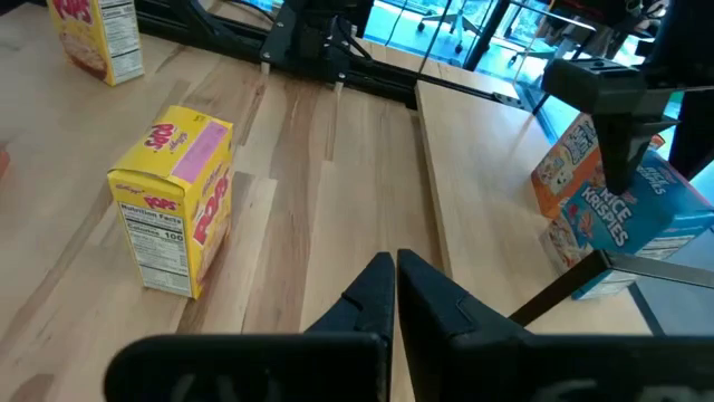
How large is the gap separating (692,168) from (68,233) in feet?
1.596

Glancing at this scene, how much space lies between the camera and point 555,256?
0.357 m

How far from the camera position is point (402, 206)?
1.357ft

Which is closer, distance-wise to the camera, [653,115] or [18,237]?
[653,115]

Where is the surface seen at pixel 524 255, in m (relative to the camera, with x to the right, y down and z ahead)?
(0.158, 0.052, 0.350)

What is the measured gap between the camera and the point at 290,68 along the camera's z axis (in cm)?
50.4

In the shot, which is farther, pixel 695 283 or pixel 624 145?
pixel 624 145

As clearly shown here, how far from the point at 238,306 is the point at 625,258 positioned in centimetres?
25.6

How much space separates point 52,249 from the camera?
0.272 meters

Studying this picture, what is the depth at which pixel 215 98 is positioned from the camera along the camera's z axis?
0.445m

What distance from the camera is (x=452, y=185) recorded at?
0.390 meters

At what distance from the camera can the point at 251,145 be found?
1.339 feet

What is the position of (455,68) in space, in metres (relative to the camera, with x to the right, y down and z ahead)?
(0.179, -0.255, 0.693)

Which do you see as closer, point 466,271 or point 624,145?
point 624,145

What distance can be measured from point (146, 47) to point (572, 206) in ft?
1.798

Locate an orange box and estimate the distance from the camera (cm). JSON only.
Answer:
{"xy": [555, 168], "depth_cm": 39.7}

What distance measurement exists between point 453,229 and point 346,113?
24.4 cm

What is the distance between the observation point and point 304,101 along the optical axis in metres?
0.495
